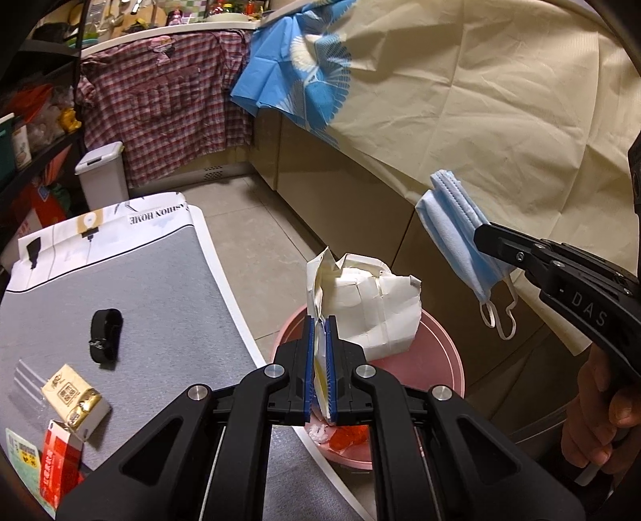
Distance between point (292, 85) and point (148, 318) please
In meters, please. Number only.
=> 0.612
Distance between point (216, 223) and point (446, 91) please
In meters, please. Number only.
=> 0.874
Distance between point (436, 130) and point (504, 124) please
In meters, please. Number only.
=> 0.101
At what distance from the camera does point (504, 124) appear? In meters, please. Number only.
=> 0.192
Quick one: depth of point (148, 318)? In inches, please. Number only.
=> 8.8
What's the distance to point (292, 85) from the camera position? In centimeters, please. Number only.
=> 52.1
